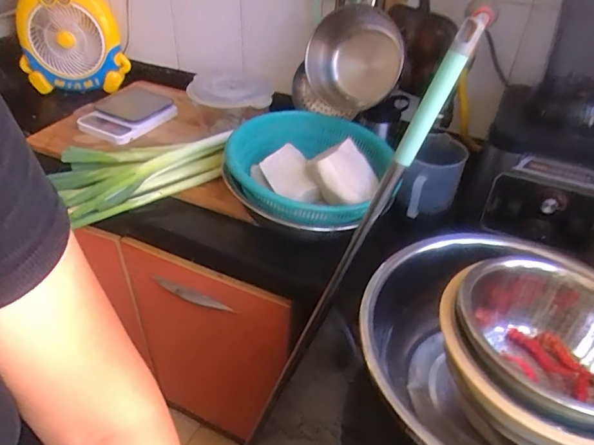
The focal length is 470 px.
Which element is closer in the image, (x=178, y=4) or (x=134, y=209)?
(x=134, y=209)

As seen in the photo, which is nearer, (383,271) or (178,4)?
(383,271)

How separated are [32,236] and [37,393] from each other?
9.1 centimetres

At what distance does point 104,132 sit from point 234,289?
0.46 meters

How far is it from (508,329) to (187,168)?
617 mm

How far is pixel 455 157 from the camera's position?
2.704 feet

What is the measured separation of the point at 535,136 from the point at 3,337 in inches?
28.57

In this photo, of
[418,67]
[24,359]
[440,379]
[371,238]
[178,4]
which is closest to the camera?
[24,359]

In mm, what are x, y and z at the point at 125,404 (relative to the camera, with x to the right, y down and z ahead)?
(-103, 110, 282)

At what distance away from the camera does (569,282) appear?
22.34 inches

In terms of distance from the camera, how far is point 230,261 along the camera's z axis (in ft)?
2.86

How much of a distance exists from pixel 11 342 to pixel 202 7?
3.506 feet

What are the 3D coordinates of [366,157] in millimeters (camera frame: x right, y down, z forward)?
(128, -120, 866)

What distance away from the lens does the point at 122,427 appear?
0.28 m

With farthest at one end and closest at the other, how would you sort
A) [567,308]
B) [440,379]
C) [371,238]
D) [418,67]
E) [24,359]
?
[418,67], [371,238], [440,379], [567,308], [24,359]

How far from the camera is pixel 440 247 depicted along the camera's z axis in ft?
2.14

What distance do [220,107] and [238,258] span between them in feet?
1.14

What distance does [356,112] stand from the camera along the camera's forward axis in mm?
941

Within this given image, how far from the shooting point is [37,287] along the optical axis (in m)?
0.23

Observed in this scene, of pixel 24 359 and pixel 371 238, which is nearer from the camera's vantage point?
pixel 24 359

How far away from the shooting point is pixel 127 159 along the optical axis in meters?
0.92

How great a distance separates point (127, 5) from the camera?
1.17 meters

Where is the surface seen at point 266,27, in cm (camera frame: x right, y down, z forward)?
(-7.0, -44.6, 107.3)
